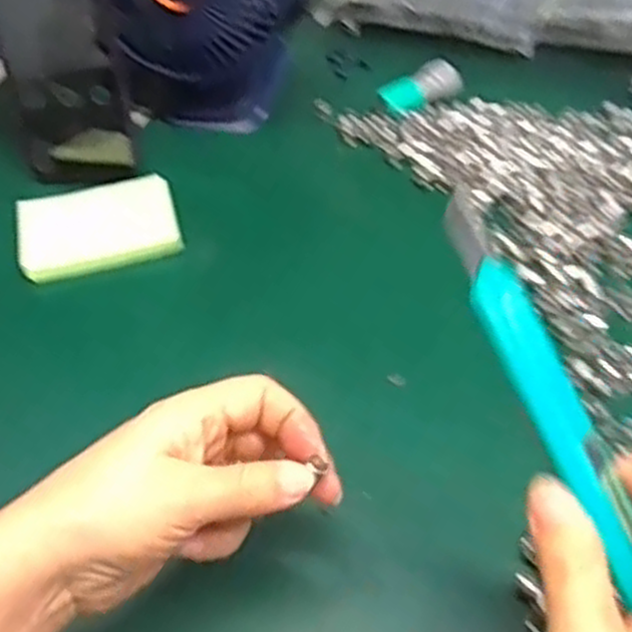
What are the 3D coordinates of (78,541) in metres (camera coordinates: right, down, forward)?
(-0.080, 0.076, 0.265)

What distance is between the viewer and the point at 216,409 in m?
0.300

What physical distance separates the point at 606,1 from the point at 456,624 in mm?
555

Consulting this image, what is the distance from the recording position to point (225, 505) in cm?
28.1

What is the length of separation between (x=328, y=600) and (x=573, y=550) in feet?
0.478

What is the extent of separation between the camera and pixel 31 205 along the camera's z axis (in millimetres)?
529

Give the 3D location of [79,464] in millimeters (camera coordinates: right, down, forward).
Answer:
(-84, 53, 281)

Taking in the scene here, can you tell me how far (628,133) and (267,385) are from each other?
15.26 inches

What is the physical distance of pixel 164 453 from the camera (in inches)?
11.12

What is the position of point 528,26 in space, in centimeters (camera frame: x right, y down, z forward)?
(17.6, -24.0, 68.0)

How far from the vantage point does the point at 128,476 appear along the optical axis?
0.277 m

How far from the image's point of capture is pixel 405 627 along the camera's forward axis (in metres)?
0.340

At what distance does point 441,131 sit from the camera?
58.6 centimetres

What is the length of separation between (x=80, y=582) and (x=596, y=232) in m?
0.365

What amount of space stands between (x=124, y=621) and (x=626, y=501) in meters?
0.212

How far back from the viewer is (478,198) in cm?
53.3

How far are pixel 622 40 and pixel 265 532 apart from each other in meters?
0.506

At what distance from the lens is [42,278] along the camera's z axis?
0.500 m
